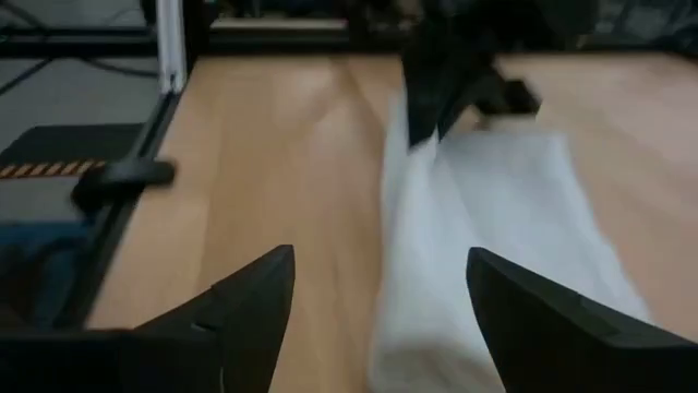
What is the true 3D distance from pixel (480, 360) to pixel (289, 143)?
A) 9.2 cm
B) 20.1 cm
B) 20.1 cm
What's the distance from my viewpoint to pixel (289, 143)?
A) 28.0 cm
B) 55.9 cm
A) 28.0 cm
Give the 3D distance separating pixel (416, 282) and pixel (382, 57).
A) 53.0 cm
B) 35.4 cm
B) 35.4 cm
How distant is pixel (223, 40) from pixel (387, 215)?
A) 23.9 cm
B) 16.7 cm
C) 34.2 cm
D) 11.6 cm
C) 34.2 cm
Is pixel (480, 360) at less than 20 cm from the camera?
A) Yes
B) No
A) Yes
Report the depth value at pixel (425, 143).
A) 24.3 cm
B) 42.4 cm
A) 24.3 cm
